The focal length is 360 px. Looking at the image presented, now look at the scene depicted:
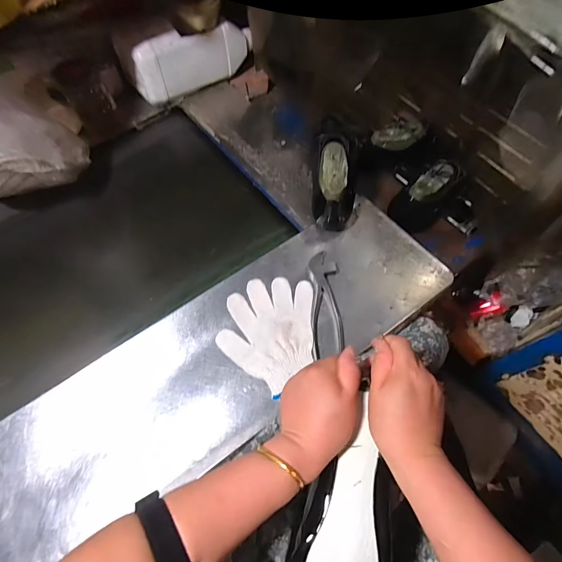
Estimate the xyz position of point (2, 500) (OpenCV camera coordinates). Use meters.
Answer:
(-0.355, 0.279, 0.453)

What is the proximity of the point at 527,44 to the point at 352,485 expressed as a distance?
52.9 cm

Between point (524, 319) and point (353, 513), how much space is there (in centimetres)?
82.3

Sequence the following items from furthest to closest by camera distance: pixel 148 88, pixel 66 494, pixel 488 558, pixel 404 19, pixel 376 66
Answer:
pixel 148 88
pixel 376 66
pixel 404 19
pixel 66 494
pixel 488 558

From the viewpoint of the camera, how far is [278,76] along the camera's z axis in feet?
2.795

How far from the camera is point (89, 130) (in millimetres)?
773

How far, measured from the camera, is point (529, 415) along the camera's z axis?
2.992ft

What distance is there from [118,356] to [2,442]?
179 mm

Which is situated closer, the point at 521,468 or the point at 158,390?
the point at 158,390

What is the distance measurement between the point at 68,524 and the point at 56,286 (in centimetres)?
64.0

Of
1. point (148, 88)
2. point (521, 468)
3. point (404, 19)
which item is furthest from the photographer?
point (521, 468)

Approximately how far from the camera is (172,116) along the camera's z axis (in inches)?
33.25

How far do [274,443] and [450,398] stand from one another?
0.882 m

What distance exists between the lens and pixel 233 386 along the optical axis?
51.0cm

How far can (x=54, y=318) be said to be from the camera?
39.89 inches

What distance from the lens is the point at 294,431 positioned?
33.9 centimetres

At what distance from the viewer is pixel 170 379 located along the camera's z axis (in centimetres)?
51.8

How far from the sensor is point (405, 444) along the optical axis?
321 mm

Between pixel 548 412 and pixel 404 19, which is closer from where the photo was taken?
pixel 404 19

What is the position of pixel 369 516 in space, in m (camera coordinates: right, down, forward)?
(0.085, 0.225, 0.340)

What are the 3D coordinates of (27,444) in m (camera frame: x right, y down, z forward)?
(-0.344, 0.221, 0.482)

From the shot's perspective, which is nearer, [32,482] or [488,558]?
[488,558]

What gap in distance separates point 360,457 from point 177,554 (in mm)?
183
